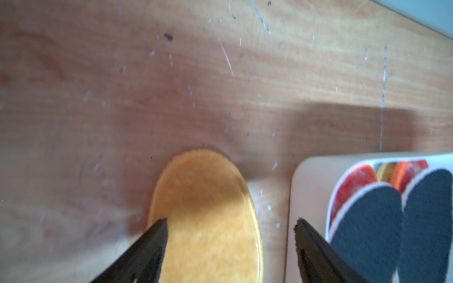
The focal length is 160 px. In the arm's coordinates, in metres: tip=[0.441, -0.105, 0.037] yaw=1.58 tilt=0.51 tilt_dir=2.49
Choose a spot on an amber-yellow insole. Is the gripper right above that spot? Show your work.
Amber-yellow insole: at (202, 197)
Where the gripper would land: (224, 219)
Error right in the picture ≈ -0.015 m
Error up in the picture ≈ 0.015 m
Picture right, in the arm's axes = (cos(yaw), sin(yaw)) = (cos(1.58), sin(1.58)) = (-0.009, 1.000)
Picture up, in the arm's axes = (-sin(yaw), cos(yaw)) = (-1.000, -0.009)
Move = error right × picture right + error up × picture up = -0.015 × (-0.009, 1.000) + 0.015 × (-1.000, -0.009) = (-0.015, -0.015) m
Goal = tip + move = (0.441, -0.105) + (-0.015, -0.015) = (0.426, -0.120) m
Length of the move = √((-0.015)² + (-0.015)²) = 0.021 m
Lined up (within 0.02 m)? 0.021 ≥ 0.02, so no
